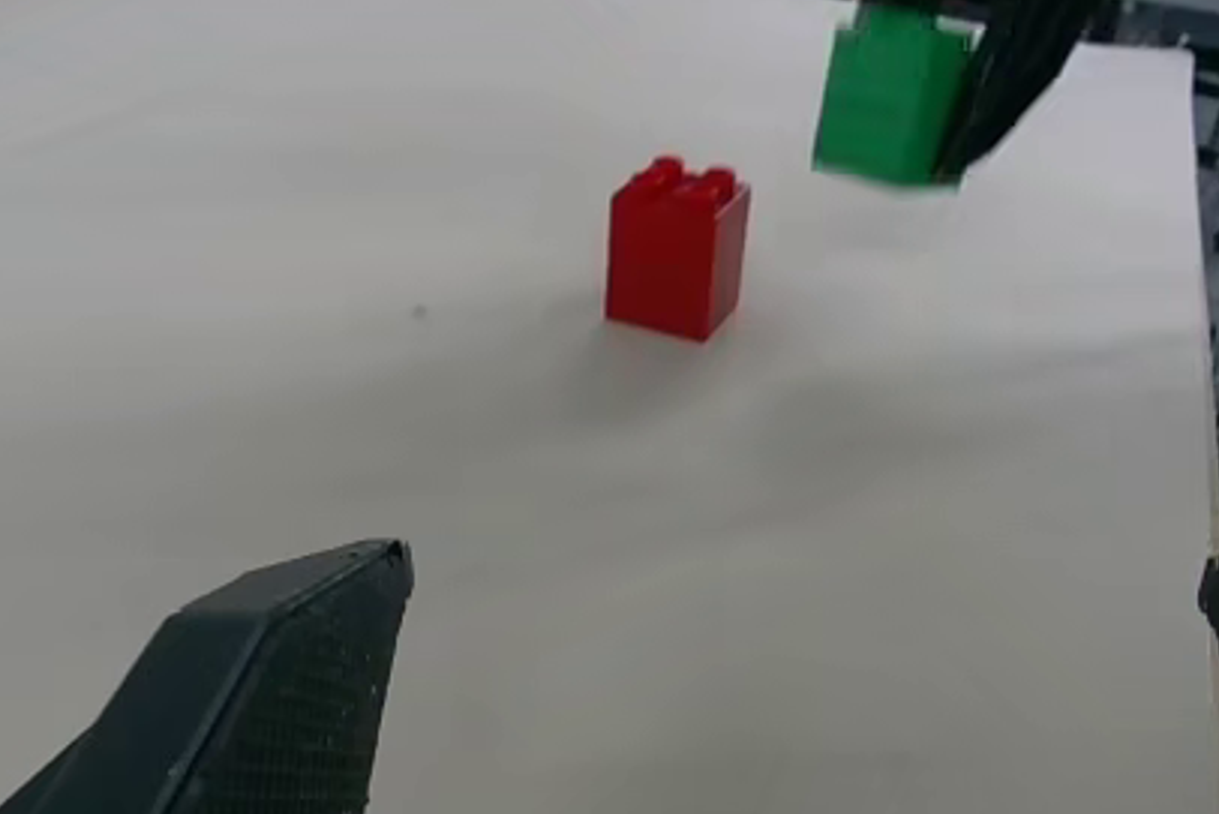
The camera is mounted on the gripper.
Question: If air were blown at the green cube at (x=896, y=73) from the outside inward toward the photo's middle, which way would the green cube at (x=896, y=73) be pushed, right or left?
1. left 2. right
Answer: 1

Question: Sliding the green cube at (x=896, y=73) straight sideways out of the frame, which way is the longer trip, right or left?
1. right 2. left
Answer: 2

